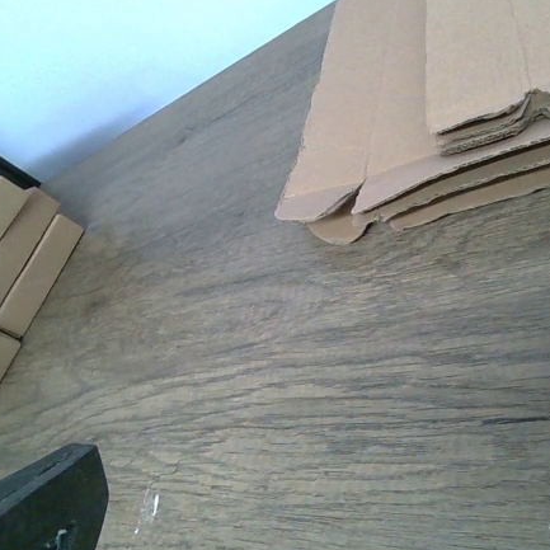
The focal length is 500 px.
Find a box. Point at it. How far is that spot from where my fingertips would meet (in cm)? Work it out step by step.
Where the fingertips would meet: at (330, 476), depth ≈ 9.5 cm
Box: at (43, 266), depth ≈ 51.8 cm
Ahead = object depth − fingertip depth = 51.8 − 9.5 = 42.3 cm
Right of the fingertips ≈ -29.5 cm
Down from the fingertips ≈ -6.7 cm
Total distance = √(ahead² + right² + down²) = √(42.3² + (-29.5)² + (-6.7)²) = 52.0 cm
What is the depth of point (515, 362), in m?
0.194
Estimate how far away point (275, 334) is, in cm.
28.4
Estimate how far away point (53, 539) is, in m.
0.080
